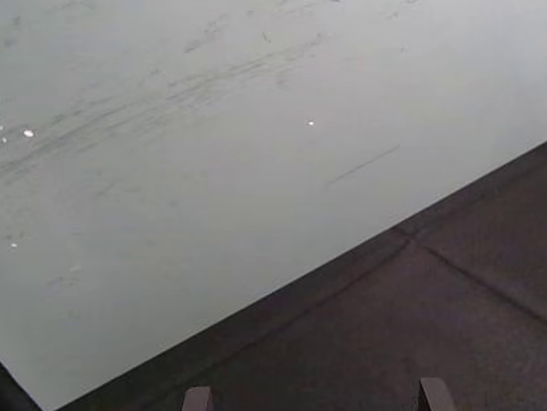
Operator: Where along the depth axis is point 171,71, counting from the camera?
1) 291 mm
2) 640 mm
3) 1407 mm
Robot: 2)
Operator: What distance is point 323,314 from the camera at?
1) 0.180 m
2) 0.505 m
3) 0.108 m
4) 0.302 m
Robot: 2)
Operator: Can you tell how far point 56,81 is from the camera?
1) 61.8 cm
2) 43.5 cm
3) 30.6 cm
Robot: 1)
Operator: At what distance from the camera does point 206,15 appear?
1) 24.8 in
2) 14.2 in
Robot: 1)
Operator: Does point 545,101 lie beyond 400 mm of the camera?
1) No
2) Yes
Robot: 2)
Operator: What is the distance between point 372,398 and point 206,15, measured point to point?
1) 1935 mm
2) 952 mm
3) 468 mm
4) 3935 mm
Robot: 3)
